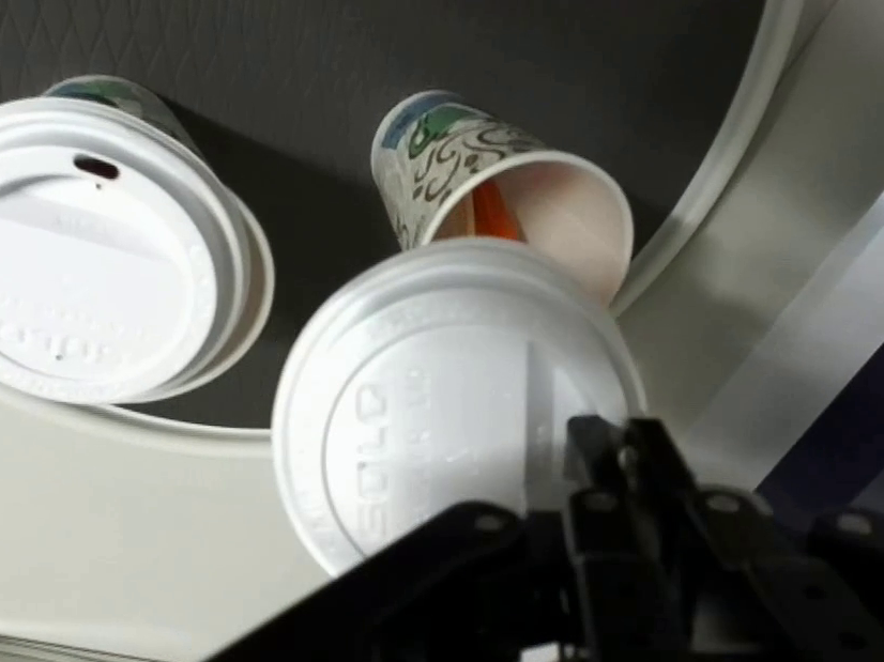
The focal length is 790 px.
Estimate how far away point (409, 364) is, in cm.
17.8
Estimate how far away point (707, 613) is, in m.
0.115
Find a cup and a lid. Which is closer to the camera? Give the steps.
Cup: pixel (444, 148), depth ≈ 29.5 cm
Lid: pixel (77, 255), depth ≈ 21.6 cm
Comparison: 21.6 < 29.5
Answer: lid
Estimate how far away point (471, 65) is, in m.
0.354
